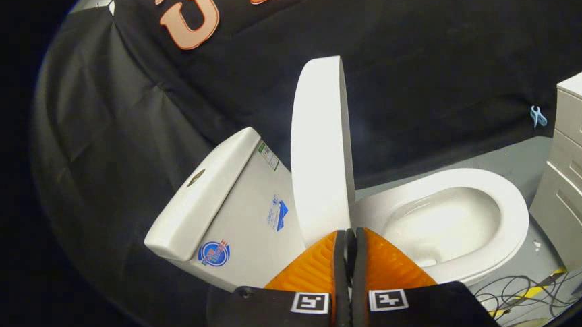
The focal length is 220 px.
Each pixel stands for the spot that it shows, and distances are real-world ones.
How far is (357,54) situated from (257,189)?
0.730m

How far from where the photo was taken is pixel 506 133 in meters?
0.783

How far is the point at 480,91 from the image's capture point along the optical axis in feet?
2.335

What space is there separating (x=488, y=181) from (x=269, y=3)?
1035 millimetres

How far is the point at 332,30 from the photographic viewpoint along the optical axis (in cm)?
72.0

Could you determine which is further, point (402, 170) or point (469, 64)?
point (402, 170)

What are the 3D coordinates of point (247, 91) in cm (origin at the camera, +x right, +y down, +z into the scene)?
(-22.4, -38.0, 99.0)

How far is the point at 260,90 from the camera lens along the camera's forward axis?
973 mm

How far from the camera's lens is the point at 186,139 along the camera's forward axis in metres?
1.056

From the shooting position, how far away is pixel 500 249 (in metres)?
0.232

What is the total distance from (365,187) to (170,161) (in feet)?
3.625

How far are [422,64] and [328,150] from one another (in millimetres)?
910

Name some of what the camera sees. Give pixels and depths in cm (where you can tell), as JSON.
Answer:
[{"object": "white tank", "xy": [228, 196], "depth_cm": 36.8}, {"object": "seat ring", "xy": [508, 210]}, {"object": "white toilet lid", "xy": [319, 149], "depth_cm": 14.3}, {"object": "small blue clip", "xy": [538, 116], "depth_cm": 59.5}]

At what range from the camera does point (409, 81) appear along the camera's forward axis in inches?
31.21

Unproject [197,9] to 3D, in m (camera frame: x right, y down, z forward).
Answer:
(-0.520, -0.780, 0.718)

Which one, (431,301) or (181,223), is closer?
(431,301)

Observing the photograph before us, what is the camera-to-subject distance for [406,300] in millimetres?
59

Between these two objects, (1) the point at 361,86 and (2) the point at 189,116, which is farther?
(2) the point at 189,116
